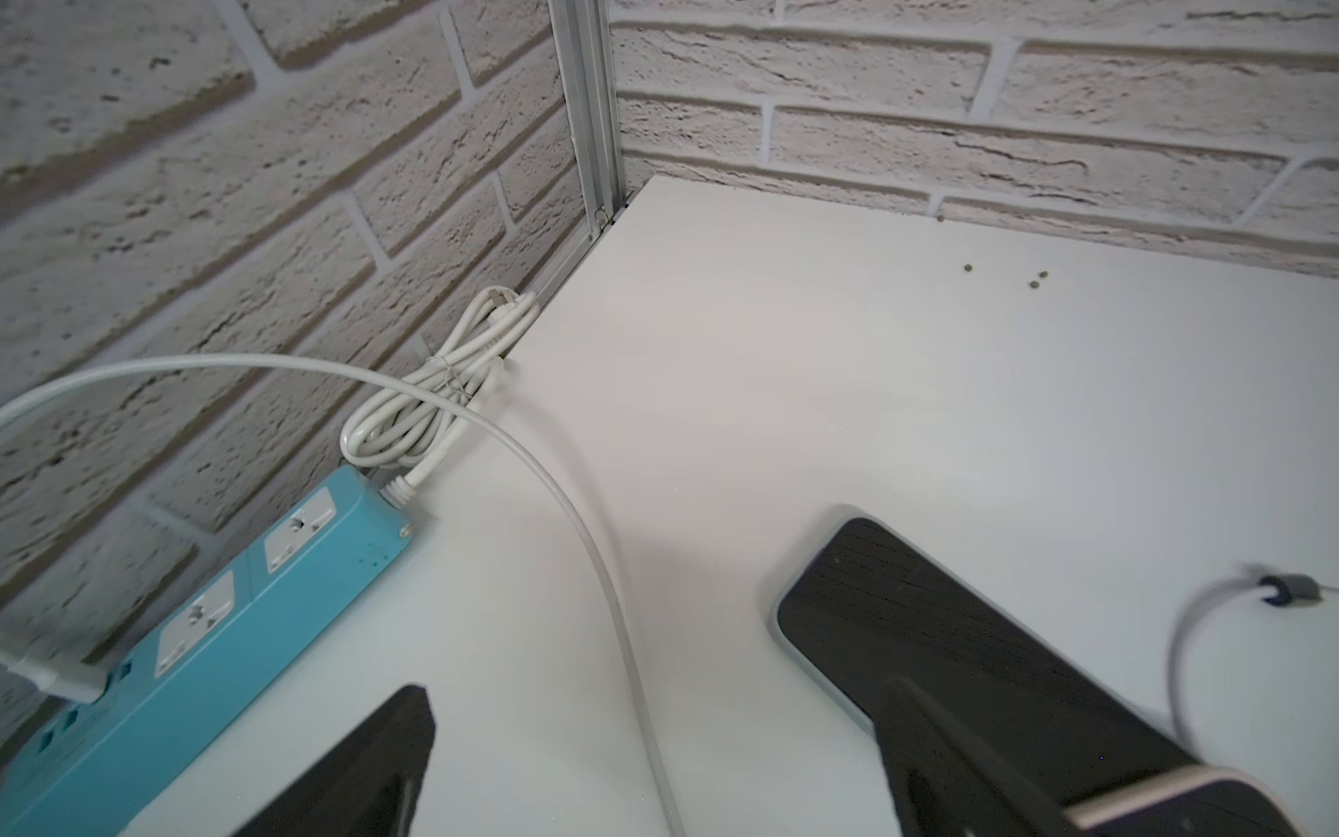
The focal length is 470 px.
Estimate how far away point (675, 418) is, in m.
0.276
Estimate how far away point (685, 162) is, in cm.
44.6
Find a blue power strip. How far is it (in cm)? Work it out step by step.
Location: (217, 630)
Opposite edges: (156, 628), (240, 713)
Size in pixels = sqrt((240 - 156)^2 + (713 - 628)^2) = 120 px
Actual size: about 5.2 cm
Depth = focal length * actual size / size in pixels = 470 * 5.2 / 120 = 20.4 cm
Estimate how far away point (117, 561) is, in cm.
21.0
